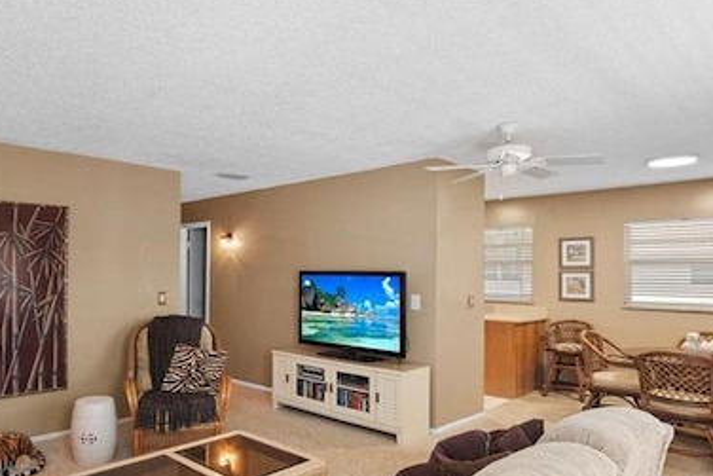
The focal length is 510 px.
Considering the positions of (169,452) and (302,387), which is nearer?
(169,452)

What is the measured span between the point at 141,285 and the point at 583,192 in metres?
5.06

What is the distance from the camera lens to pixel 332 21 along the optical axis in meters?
2.09

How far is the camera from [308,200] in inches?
211

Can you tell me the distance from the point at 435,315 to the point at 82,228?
304 centimetres

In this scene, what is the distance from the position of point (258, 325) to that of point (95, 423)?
2.65 metres

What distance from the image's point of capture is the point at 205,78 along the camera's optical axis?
2565 millimetres

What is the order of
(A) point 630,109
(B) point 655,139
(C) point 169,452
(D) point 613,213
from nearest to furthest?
(C) point 169,452
(A) point 630,109
(B) point 655,139
(D) point 613,213

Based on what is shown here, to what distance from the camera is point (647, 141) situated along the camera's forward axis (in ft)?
13.8

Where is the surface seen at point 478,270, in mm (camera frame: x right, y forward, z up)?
(1067, 5021, -319)

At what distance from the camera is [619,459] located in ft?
5.39

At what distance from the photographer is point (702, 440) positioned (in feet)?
15.0

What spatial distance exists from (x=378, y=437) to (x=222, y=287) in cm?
284

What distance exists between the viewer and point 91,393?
12.6ft

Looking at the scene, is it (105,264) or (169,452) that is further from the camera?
(105,264)

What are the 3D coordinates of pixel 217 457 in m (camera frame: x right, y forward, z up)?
(-0.75, 2.55, -1.17)

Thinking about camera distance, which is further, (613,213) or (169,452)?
(613,213)

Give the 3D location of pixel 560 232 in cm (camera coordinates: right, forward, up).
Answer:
(230, 663, 3)

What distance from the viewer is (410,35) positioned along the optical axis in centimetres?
226

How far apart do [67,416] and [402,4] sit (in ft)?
12.3

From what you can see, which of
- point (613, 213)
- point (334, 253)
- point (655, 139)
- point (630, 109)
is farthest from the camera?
point (613, 213)

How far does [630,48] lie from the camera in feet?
8.43

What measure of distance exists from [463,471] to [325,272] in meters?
3.57
